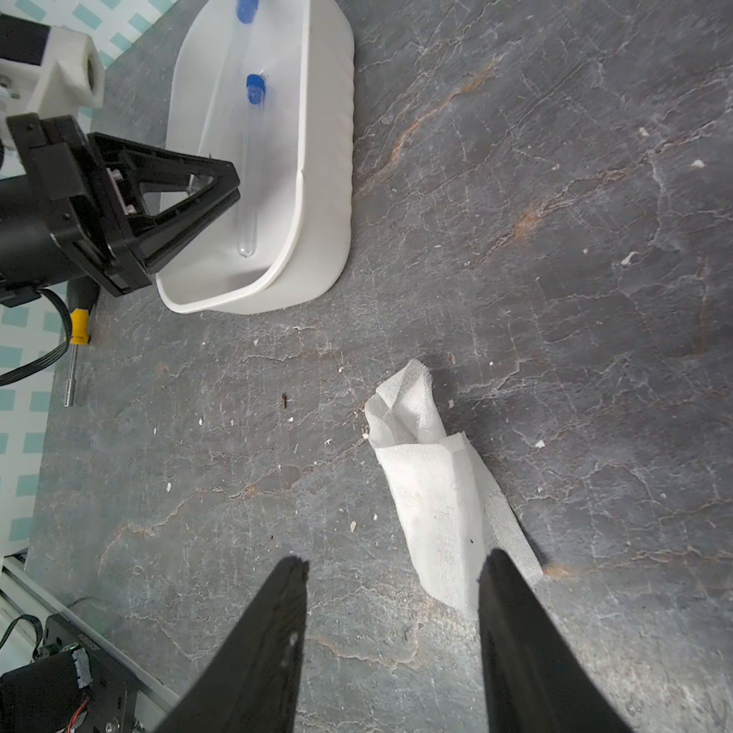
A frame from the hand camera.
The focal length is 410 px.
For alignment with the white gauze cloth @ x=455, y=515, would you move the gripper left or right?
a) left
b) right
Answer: b
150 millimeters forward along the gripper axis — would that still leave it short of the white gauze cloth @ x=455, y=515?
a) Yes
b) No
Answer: b
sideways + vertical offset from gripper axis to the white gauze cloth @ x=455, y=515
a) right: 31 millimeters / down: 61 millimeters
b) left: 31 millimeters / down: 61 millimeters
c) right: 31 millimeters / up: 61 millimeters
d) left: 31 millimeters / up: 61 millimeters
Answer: a
